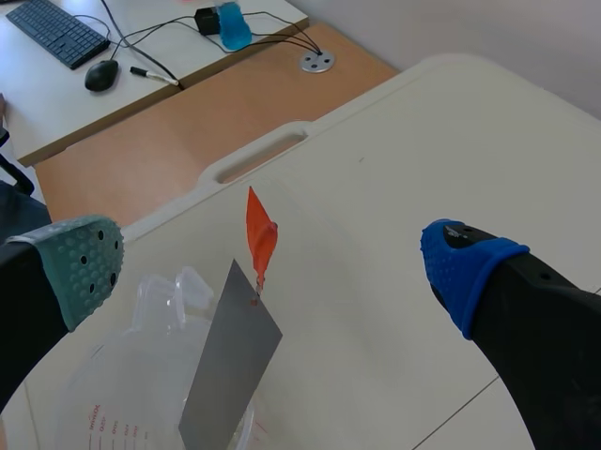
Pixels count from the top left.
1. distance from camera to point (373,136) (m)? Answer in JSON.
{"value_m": 0.357}
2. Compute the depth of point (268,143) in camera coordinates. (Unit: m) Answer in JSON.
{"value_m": 0.378}
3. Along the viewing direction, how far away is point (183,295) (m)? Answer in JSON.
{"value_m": 0.291}
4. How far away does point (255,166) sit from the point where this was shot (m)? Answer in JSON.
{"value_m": 0.370}
